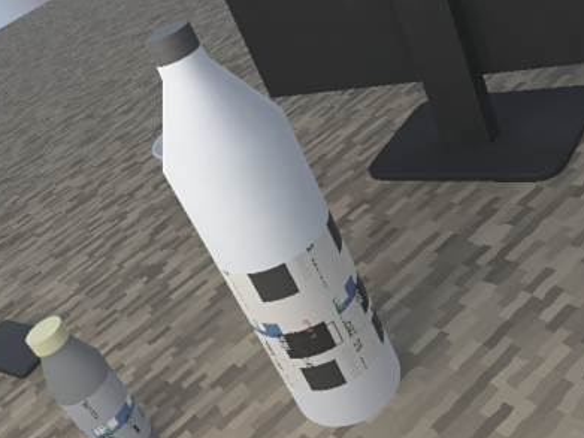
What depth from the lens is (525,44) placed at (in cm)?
65.2

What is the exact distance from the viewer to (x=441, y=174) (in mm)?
711

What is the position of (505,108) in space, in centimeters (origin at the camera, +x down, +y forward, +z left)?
(-12.6, 76.8, -24.1)

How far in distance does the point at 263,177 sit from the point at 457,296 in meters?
0.249

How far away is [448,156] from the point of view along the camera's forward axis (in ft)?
2.405

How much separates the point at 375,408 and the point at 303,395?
0.054 m

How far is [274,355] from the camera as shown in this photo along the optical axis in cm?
48.4

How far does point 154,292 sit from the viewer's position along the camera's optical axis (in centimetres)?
76.5

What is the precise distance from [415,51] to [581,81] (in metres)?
0.214

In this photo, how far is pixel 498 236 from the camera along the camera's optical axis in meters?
0.610

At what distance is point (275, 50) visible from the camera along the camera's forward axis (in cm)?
83.3

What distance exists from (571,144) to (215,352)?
400mm

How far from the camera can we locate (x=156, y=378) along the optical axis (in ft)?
2.083

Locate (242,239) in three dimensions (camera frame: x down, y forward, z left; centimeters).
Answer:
(1.3, 41.4, 3.2)
